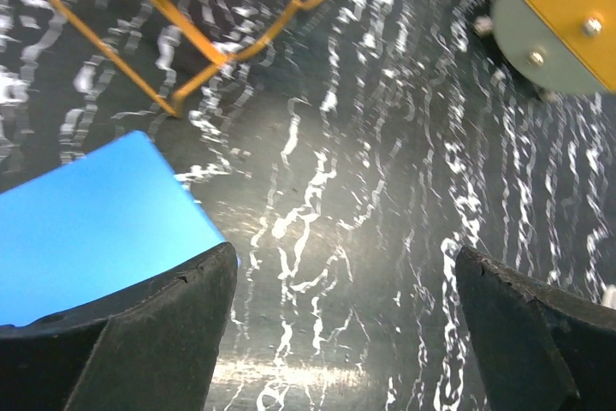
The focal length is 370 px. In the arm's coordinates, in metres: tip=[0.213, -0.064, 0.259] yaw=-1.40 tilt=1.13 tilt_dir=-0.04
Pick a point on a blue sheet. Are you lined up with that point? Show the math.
Blue sheet: at (102, 224)
Going straight down, the gripper lands at: (247, 272)
Gap right in the picture ~ -0.129 m
Gap up in the picture ~ 0.037 m
Picture right, in the arm's axes = (cos(yaw), sin(yaw)) = (cos(-1.40), sin(-1.40)) = (0.170, -0.985)
Picture up, in the arm's axes = (-sin(yaw), cos(yaw)) = (0.985, 0.170)
Move = gap right * picture right + gap up * picture up = -0.129 * (0.170, -0.985) + 0.037 * (0.985, 0.170) = (0.015, 0.133) m
Goal = tip + move = (0.213, -0.064) + (0.015, 0.133) = (0.228, 0.069) m
Distance to move = sqrt(0.015**2 + 0.133**2) = 0.134 m
Lined up (within 0.02 m)? 0.134 >= 0.02, so no
